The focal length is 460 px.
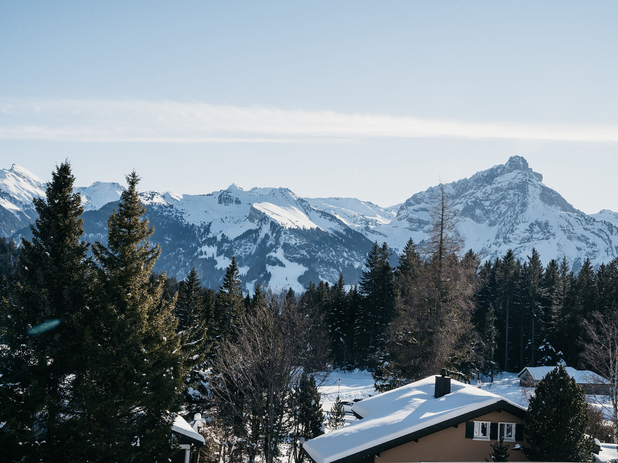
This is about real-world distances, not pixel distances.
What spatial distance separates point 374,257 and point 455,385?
51935 millimetres

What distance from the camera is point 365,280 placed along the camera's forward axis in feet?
240

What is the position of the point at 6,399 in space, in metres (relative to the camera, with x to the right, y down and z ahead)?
(-10.54, 5.86, 16.11)

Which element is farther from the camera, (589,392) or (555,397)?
(589,392)

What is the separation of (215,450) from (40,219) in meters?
15.0

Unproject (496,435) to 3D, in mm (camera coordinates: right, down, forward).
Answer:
(7005, 7613, 17266)

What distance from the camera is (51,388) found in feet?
56.7

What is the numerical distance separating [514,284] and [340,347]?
2798 centimetres

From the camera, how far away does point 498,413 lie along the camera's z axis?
57.1 feet

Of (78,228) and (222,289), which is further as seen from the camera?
(222,289)

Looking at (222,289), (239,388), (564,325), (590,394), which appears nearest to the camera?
(239,388)

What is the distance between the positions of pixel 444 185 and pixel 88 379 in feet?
70.8

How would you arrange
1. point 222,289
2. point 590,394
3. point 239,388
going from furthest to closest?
point 222,289, point 590,394, point 239,388

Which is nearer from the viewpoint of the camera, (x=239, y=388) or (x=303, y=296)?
(x=239, y=388)

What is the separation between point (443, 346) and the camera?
25.7 meters

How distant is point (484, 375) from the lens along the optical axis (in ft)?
207

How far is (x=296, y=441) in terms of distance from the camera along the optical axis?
25.6 metres

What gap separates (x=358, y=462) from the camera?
53.9ft

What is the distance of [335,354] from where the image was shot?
2729 inches

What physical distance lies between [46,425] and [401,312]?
2017cm

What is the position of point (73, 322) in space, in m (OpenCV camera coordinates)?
(-8.71, 3.38, 17.12)

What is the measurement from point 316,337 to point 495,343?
84.1 ft

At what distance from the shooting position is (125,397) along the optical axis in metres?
16.7
